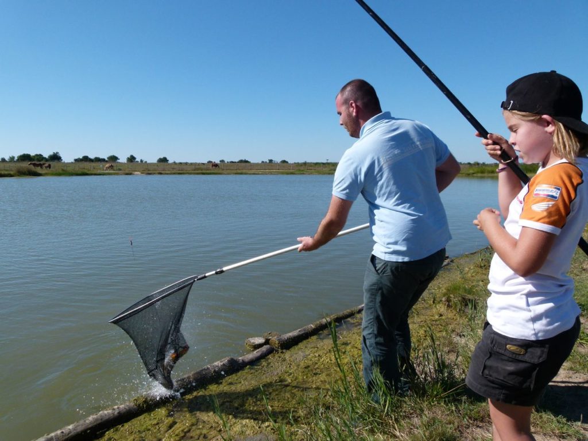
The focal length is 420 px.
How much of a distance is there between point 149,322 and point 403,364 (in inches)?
90.2

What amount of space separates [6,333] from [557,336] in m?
6.76

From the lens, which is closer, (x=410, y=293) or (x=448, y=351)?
(x=410, y=293)

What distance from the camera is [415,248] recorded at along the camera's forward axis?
8.58 feet

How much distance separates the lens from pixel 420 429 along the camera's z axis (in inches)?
98.1

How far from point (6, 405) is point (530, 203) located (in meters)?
5.20

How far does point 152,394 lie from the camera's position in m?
4.09

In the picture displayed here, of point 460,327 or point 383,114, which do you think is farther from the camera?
point 460,327

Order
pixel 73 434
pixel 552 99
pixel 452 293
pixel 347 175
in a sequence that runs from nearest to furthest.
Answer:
pixel 552 99, pixel 347 175, pixel 73 434, pixel 452 293

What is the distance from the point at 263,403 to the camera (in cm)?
389

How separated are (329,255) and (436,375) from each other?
24.1 ft

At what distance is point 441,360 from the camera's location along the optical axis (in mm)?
3164

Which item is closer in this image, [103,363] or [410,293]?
[410,293]

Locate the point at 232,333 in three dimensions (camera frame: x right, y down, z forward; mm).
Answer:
(-871, 1607, 6004)

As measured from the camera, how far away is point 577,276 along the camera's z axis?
6188 mm

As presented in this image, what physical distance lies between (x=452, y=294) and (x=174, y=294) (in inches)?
159

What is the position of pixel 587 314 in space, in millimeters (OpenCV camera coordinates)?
(3083, 992, 4426)

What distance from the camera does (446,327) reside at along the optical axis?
4891 millimetres

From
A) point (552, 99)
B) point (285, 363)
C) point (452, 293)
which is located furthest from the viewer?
point (452, 293)

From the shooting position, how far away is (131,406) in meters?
3.90

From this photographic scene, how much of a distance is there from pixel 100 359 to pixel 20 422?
1.19 meters

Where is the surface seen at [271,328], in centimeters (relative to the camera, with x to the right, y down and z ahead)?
(-33, 159, 619)

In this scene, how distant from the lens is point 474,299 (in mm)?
5527
